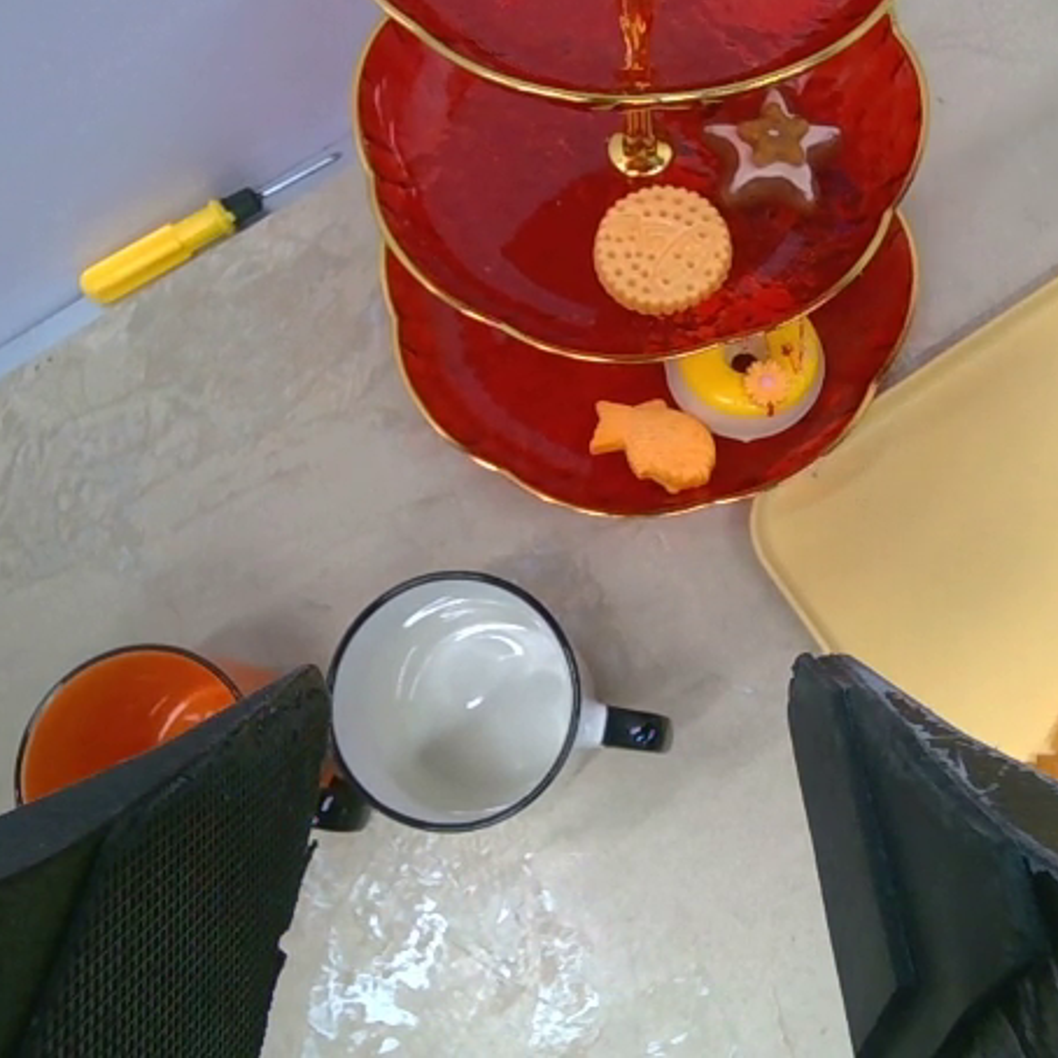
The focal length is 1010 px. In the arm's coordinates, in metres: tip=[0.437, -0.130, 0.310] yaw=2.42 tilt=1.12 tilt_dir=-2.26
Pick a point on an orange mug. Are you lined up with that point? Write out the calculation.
Orange mug: at (143, 690)
Going straight down, the gripper lands at: (645, 754)
Gap right in the image ≈ -0.193 m
Gap up in the image ≈ 0.024 m
Image right, in the arm's axes = (cos(yaw), sin(yaw)) = (cos(2.42), sin(2.42)) = (-0.751, 0.661)
Image up, in the arm's axes = (-sin(yaw), cos(yaw)) = (-0.661, -0.751)
Move = gap right × image right + gap up × image up = -0.193 × (-0.751, 0.661) + 0.024 × (-0.661, -0.751) = (0.129, -0.146) m
Target = tip + move = (0.437, -0.130) + (0.129, -0.146) = (0.566, -0.276) m
Distance to move = √(0.129² + (-0.146)²) = 0.195 m
Lined up (within 0.02 m)? 0.195 ≥ 0.02, so no
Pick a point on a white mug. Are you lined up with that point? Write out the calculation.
White mug: at (464, 709)
Going straight down, the gripper lands at: (645, 754)
Gap right in the image ≈ -0.081 m
Gap up in the image ≈ 0.023 m
Image right, in the arm's axes = (cos(yaw), sin(yaw)) = (cos(2.42), sin(2.42)) = (-0.751, 0.661)
Image up, in the arm's axes = (-sin(yaw), cos(yaw)) = (-0.661, -0.751)
Move = gap right × image right + gap up × image up = -0.081 × (-0.751, 0.661) + 0.023 × (-0.661, -0.751) = (0.046, -0.071) m
Target = tip + move = (0.437, -0.130) + (0.046, -0.071) = (0.483, -0.201) m
Distance to move = √(0.046² + (-0.071)²) = 0.085 m
Lined up (within 0.02 m)? 0.085 ≥ 0.02, so no
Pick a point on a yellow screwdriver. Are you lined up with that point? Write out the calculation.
Yellow screwdriver: at (164, 248)
Going straight down, the gripper lands at: (645, 754)
Gap right in the image ≈ -0.244 m
Gap up in the image ≈ 0.249 m
Image right, in the arm's axes = (cos(yaw), sin(yaw)) = (cos(2.42), sin(2.42)) = (-0.751, 0.661)
Image up, in the arm's axes = (-sin(yaw), cos(yaw)) = (-0.661, -0.751)
Move = gap right × image right + gap up × image up = -0.244 × (-0.751, 0.661) + 0.249 × (-0.661, -0.751) = (0.019, -0.348) m
Target = tip + move = (0.437, -0.130) + (0.019, -0.348) = (0.456, -0.478) m
Distance to move = √(0.019² + (-0.348)²) = 0.349 m
Lined up (within 0.02 m)? 0.349 ≥ 0.02, so no
